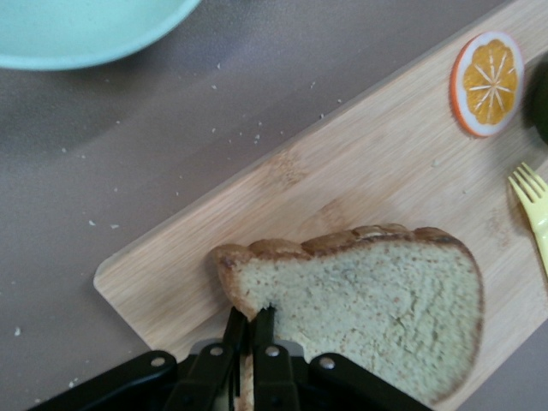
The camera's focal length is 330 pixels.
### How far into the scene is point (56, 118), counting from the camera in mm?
135

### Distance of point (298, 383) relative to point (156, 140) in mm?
115

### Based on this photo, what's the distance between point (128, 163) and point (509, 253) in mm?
256

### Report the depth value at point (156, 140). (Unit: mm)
150

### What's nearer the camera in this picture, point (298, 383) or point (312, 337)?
point (298, 383)

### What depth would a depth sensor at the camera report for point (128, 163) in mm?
148

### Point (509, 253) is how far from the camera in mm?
236

